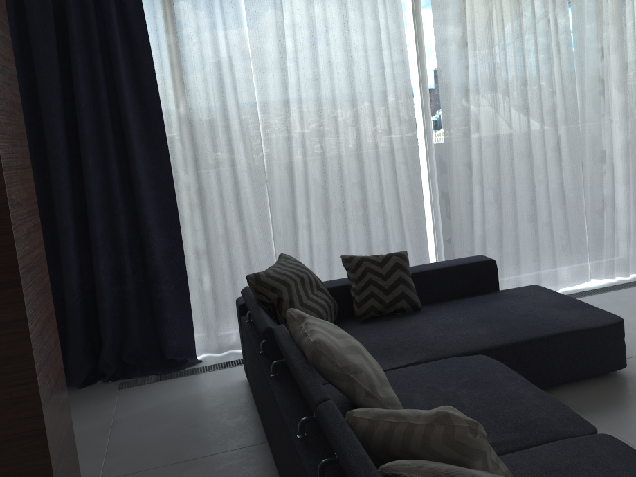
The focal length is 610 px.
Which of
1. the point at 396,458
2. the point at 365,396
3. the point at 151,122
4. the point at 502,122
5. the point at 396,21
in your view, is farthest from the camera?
the point at 502,122

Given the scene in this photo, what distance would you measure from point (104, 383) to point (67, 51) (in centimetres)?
206

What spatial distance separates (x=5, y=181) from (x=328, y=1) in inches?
103

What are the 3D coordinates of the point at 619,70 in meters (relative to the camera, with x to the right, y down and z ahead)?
(2.30, -1.28, 4.54)

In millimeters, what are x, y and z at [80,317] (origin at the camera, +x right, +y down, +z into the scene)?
(-1464, 482, 3848)

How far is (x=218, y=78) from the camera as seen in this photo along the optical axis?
3889mm

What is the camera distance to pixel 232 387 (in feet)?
11.9

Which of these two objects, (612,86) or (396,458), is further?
(612,86)

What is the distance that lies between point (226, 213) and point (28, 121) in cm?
132

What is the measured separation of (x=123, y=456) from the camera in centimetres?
298

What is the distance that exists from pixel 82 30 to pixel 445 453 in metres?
3.23

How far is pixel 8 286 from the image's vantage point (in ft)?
7.28

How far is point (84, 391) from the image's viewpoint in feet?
12.6

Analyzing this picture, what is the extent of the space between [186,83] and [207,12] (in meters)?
0.48

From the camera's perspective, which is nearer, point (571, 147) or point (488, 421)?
point (488, 421)

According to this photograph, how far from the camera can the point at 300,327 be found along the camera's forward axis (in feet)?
7.99

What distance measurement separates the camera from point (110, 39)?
3655 mm

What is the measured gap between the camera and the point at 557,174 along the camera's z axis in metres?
4.53

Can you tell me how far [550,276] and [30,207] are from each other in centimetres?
367

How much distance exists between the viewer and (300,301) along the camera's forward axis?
315 centimetres

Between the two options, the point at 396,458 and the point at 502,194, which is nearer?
the point at 396,458

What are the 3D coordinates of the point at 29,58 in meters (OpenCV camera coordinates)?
(-1.73, -1.08, 3.63)

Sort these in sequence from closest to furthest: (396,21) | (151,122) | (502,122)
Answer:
(151,122) < (396,21) < (502,122)
